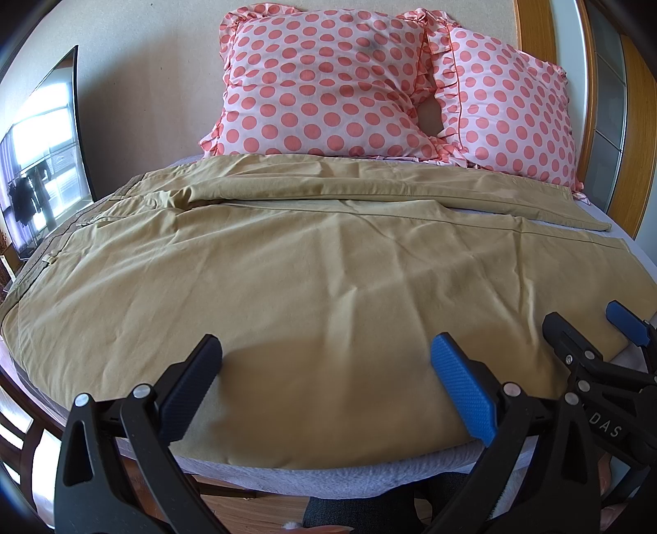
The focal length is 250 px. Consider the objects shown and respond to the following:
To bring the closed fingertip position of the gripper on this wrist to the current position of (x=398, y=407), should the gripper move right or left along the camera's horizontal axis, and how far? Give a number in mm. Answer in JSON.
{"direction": "right", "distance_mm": 30}

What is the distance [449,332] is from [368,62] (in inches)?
19.77

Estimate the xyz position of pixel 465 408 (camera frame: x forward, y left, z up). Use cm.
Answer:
(7.2, -5.0, -5.1)

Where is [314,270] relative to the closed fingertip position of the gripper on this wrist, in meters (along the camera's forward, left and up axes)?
(0.032, 0.008, 0.034)

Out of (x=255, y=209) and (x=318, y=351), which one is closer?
(x=318, y=351)

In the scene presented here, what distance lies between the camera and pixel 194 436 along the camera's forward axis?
0.08 meters

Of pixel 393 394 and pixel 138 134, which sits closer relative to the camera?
pixel 393 394

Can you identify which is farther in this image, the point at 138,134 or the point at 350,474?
the point at 138,134

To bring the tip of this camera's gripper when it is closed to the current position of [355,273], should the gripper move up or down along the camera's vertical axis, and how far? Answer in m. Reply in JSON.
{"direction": "up", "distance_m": 0.032}

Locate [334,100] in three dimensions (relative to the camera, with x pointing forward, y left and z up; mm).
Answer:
(375, -12, 298)

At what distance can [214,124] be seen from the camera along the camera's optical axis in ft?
1.75

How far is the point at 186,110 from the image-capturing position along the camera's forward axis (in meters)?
0.50

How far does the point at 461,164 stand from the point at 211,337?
0.48 meters

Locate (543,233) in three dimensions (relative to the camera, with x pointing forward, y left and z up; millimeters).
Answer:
(207, -245, 39)

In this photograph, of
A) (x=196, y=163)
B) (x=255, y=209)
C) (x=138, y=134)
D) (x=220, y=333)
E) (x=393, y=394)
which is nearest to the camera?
(x=393, y=394)

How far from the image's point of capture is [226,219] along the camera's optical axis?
0.22 metres

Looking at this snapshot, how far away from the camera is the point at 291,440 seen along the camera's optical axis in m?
0.08

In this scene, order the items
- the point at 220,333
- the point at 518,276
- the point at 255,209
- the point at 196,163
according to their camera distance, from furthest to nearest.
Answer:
the point at 196,163 → the point at 255,209 → the point at 518,276 → the point at 220,333

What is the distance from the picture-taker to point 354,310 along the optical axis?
13.4 cm

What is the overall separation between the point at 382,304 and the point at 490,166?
1.443 feet

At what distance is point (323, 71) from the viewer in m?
0.37

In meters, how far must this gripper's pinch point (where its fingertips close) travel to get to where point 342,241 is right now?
0.08

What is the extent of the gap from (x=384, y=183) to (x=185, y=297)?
205mm

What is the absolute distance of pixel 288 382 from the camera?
101 mm

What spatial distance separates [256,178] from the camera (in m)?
0.23

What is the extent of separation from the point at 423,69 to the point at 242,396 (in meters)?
0.65

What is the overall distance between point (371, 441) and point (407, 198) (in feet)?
0.72
